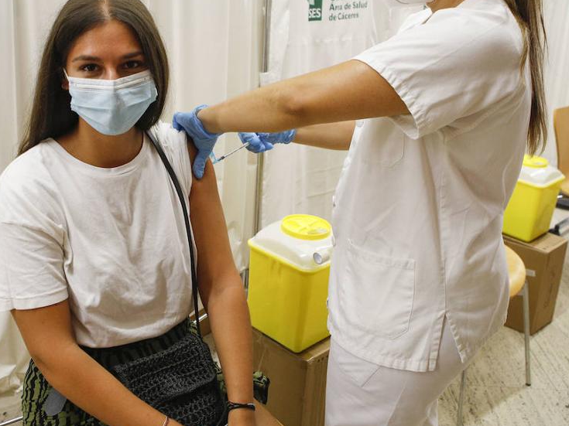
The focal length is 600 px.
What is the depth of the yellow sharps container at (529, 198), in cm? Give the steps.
Opposite edges: (545, 158), (517, 239)
Physical size ≈ 38.1 cm
Size in pixels = √((545 - 517)² + (239 - 158)²) = 86 px
Depth = focal length × physical size / size in pixels = 600 × 38.1 / 86 = 265.8 cm
